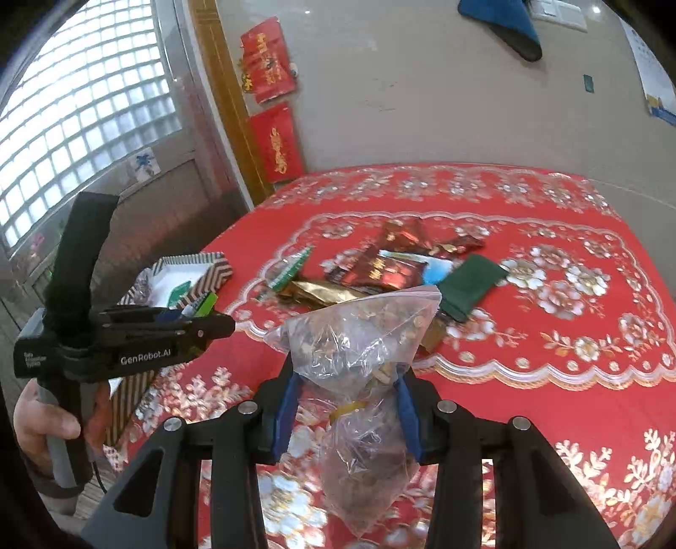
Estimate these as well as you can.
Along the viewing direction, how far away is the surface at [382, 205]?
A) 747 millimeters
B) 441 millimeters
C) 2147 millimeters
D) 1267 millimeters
B
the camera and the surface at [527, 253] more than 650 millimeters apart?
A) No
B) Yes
A
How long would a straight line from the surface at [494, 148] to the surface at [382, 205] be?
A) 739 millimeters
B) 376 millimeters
B
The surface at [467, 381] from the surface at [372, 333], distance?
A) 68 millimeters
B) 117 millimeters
B
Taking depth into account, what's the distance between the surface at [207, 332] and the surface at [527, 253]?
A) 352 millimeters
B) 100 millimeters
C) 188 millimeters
A
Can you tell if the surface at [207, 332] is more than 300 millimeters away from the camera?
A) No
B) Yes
A
